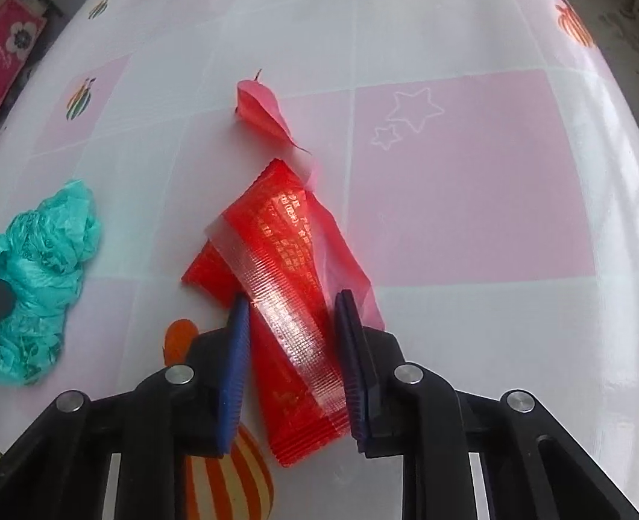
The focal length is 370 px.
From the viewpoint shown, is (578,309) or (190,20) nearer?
(578,309)

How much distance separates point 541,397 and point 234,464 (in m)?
0.103

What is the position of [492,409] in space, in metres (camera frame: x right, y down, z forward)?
(0.038, 0.034, 0.071)

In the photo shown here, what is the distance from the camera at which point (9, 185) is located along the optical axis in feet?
0.764

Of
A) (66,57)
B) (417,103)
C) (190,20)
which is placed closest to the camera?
(417,103)

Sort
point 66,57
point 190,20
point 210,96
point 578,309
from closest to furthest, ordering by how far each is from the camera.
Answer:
point 578,309
point 210,96
point 190,20
point 66,57

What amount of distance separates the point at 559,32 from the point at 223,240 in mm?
186

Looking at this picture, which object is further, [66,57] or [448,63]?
[66,57]

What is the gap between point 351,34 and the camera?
0.168 metres

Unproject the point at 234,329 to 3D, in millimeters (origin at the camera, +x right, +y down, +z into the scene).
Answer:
(-22, 19, 96)

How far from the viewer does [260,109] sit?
0.508ft

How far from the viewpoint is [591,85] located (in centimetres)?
11.8

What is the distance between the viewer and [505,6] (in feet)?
0.472

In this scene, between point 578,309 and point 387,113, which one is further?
point 387,113

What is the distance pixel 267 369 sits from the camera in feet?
0.360

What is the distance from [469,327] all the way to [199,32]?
249mm

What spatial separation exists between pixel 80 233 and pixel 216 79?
11.5 cm

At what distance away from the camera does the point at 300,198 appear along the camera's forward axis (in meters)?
0.130

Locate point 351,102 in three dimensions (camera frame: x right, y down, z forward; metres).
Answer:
(0.015, -0.069, 0.152)

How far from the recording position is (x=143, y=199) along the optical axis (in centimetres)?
17.2

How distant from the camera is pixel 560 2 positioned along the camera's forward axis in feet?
0.459

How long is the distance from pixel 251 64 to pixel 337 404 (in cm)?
17.7

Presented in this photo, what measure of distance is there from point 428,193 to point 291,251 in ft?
0.175
